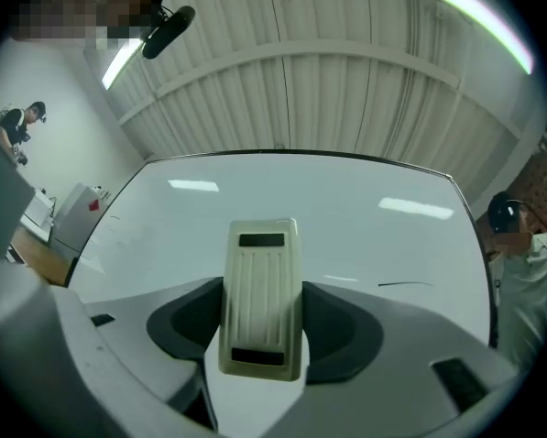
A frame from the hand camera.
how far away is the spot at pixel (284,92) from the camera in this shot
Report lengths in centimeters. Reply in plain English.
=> The camera depth at the spot at pixel (284,92) is 96.7 cm.
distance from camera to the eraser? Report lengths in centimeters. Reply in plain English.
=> The camera is separated from the eraser by 7.8 cm.
